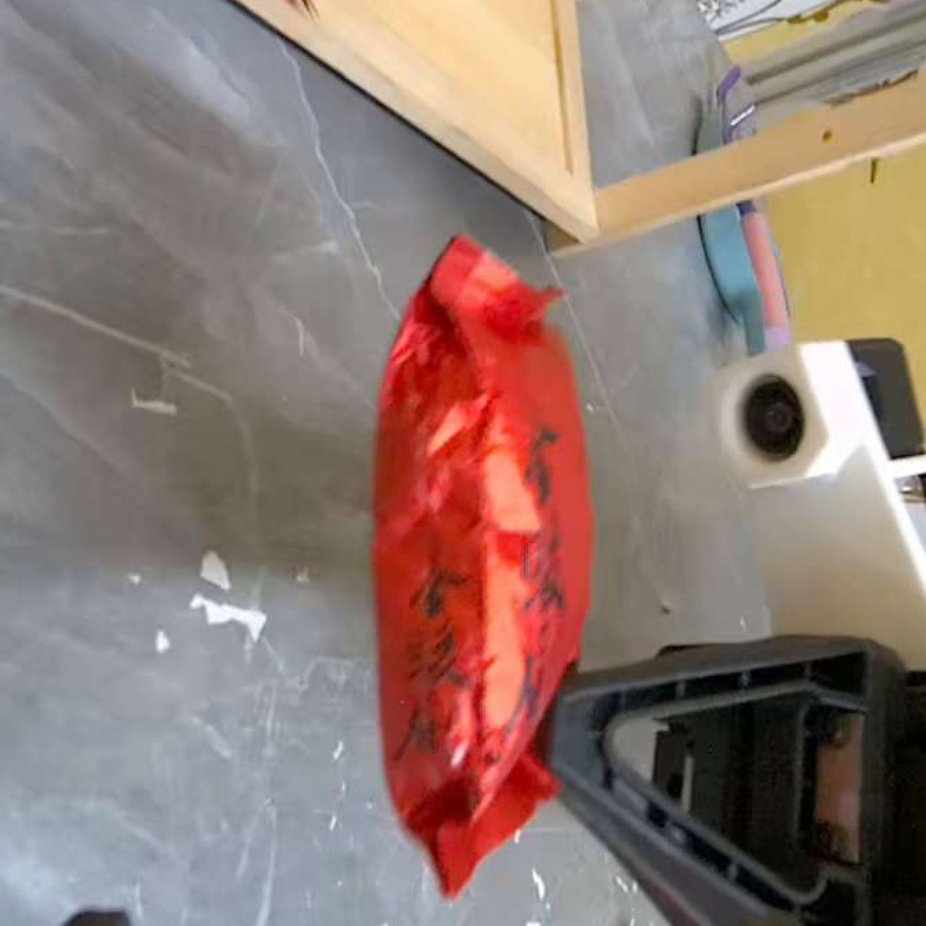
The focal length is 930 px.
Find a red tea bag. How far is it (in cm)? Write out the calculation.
Position in the image: (477, 440)
Endpoints: (483, 250), (483, 857)
Size in the image = 857 - 250 = 607 px
Real size ≈ 9.3 cm
Depth = focal length · real size / size in the image = 930 · 9.3 / 607 = 14.2 cm
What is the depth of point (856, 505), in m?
0.24
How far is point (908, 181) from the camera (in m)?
0.78
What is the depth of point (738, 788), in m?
0.21
